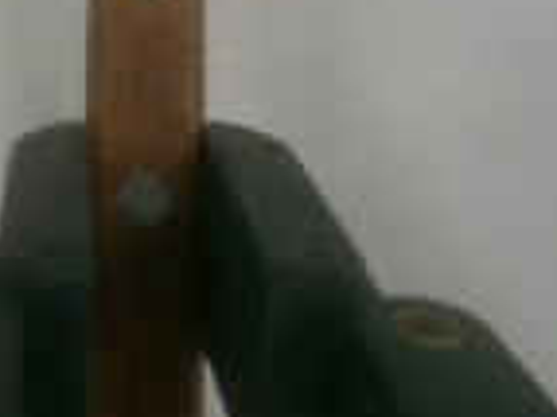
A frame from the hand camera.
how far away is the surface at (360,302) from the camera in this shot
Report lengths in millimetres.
Approx. 74 mm.
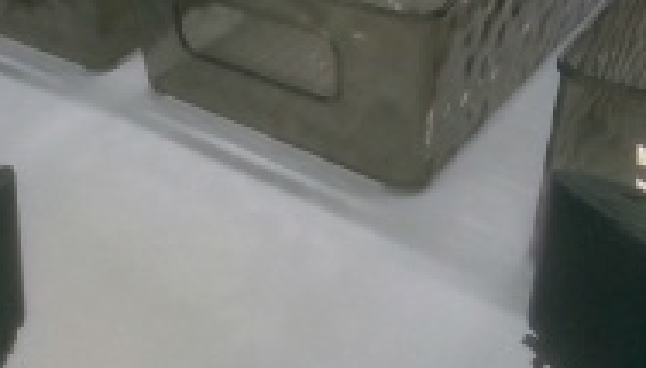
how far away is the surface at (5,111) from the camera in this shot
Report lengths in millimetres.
Approx. 351 mm.
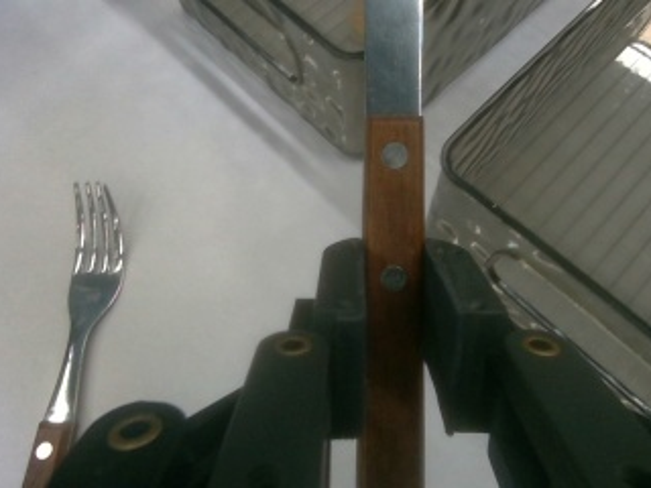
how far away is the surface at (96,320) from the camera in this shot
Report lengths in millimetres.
Approx. 209 mm.
